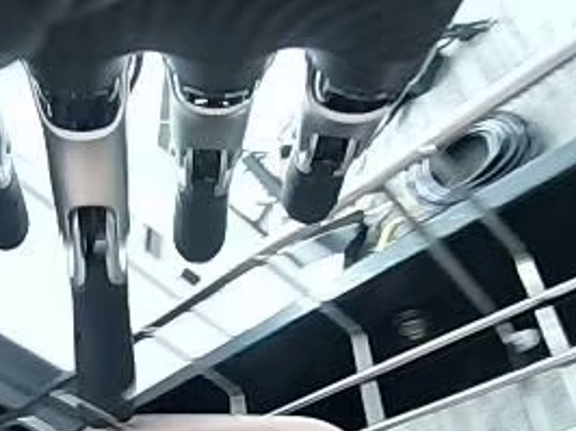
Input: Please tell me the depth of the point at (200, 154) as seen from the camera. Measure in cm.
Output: 15.4 centimeters
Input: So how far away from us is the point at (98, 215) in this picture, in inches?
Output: 5.5 inches
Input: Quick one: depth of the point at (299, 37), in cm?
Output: 9.5 centimeters
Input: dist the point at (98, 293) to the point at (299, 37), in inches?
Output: 2.9 inches
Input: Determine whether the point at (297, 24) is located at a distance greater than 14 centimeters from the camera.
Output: no
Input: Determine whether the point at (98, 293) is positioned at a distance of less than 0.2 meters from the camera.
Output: yes
